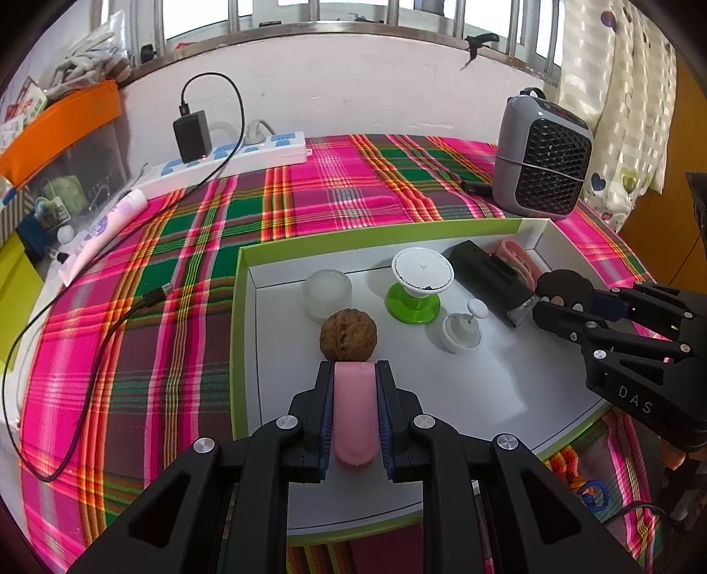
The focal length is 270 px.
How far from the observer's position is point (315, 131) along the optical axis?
1.393 feet

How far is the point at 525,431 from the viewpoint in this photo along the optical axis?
0.363ft

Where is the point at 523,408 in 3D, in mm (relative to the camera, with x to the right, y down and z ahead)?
(93, 59, 119)

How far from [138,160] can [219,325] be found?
48.7cm

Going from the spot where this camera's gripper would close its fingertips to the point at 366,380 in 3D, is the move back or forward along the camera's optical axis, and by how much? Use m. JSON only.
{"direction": "back", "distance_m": 0.022}

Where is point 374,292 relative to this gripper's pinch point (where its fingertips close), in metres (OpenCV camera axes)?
(0.013, -0.039, 0.037)

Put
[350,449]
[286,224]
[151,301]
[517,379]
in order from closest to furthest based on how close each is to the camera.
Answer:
[350,449]
[517,379]
[151,301]
[286,224]

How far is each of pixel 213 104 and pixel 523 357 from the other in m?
0.548

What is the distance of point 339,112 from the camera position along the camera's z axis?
15.95 inches

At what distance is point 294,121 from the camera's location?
401 mm

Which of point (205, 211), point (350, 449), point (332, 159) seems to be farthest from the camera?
point (332, 159)

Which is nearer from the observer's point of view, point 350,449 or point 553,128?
point 350,449

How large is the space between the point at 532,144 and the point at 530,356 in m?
0.190

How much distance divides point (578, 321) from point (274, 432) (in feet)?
0.541

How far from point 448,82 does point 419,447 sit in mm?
581

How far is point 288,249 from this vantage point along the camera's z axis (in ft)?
0.499

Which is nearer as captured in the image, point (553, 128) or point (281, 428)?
point (281, 428)

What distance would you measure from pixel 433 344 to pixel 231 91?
494 millimetres

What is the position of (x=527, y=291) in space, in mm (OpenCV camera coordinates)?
(108, -6, 144)

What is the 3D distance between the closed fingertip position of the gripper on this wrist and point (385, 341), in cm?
2.8

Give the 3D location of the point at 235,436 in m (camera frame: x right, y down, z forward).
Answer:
(-0.041, 0.048, 0.080)

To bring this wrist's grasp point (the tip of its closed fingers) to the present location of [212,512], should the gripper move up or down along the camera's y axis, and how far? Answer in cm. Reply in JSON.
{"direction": "down", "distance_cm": 1.9}

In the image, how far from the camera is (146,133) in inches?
12.73

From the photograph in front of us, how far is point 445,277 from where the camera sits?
0.135 m

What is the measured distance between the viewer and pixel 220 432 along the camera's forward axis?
4.38 inches

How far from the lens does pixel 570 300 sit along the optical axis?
135mm

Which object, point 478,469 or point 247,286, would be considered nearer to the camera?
point 478,469
